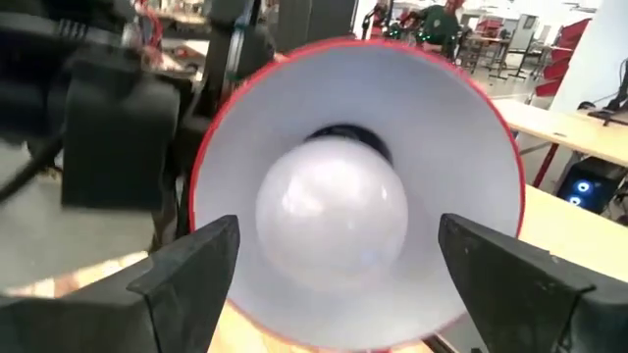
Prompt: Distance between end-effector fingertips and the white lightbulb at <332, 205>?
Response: 1.8 cm, roughly.

